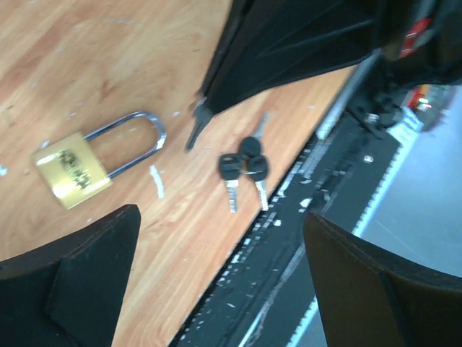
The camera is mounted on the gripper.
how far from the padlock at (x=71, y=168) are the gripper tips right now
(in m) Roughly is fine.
about 0.18 metres
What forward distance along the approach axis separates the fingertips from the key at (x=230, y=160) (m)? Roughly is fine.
about 0.15 metres
